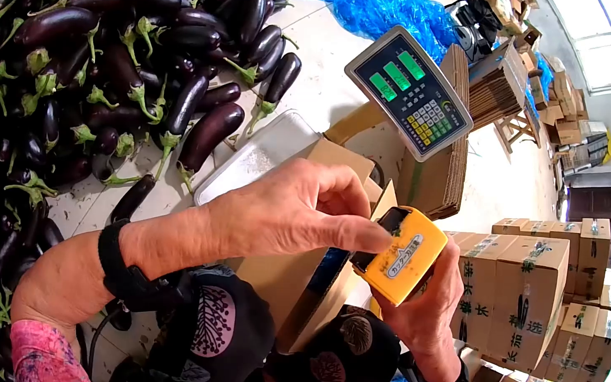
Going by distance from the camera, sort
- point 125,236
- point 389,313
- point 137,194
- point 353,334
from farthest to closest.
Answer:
point 137,194 → point 353,334 → point 389,313 → point 125,236

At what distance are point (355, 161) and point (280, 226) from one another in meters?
0.207

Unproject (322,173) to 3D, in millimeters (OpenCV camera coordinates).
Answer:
(12, -13, 187)

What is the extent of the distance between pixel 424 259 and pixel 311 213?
3.43 inches

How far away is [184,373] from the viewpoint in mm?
187

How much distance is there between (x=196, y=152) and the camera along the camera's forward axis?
1.780 ft

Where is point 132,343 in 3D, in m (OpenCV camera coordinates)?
(-0.433, 0.372, 0.449)

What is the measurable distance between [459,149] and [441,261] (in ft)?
1.193

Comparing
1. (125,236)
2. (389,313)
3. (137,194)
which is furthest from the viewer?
(137,194)

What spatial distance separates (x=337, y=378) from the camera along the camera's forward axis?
9.78 inches

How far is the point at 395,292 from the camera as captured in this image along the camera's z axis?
0.529ft

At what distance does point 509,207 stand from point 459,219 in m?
0.773

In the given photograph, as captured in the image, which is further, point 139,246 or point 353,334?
point 353,334

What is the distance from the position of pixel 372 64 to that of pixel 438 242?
37.1 centimetres

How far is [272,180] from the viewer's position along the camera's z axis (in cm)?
17.4

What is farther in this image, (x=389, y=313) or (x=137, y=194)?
(x=137, y=194)

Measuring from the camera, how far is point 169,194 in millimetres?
554

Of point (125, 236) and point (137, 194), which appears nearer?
point (125, 236)

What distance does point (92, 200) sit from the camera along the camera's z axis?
476 millimetres

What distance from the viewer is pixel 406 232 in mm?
171

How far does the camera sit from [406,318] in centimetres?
20.9

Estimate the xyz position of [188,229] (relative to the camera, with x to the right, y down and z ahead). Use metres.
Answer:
(-0.075, 0.024, 0.152)

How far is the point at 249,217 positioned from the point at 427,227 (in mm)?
122
